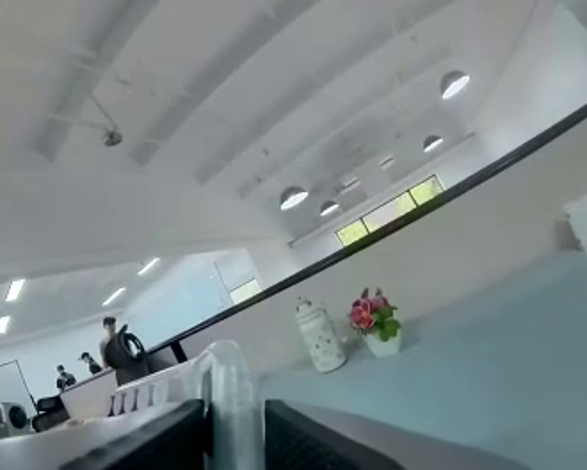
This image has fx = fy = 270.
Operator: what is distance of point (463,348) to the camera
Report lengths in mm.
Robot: 428 mm.
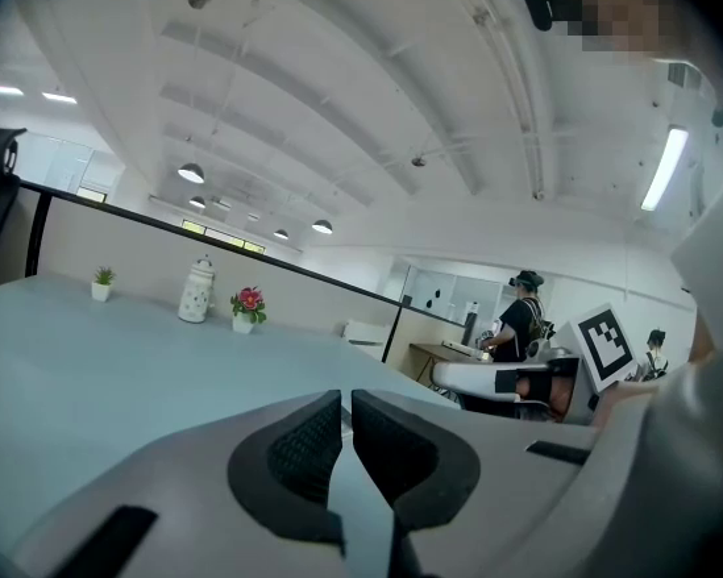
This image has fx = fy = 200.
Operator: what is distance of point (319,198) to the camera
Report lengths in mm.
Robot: 5157 mm.
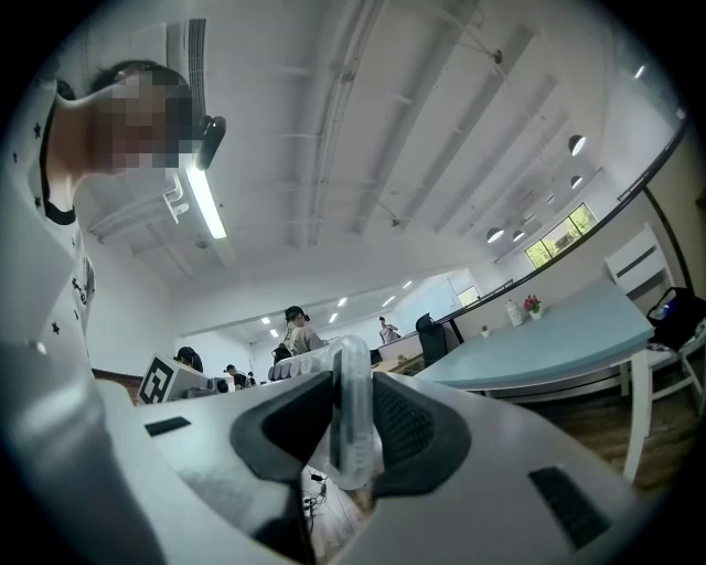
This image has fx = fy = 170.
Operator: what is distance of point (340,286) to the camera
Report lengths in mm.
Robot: 3152 mm.
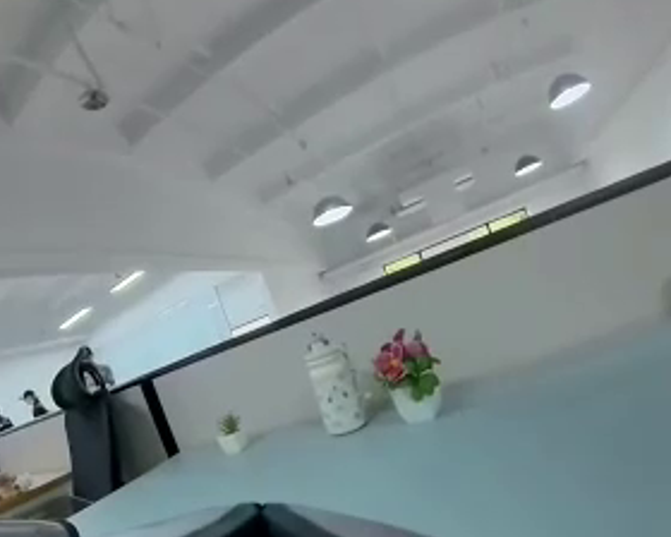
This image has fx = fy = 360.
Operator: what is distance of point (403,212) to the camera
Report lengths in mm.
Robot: 6546 mm.
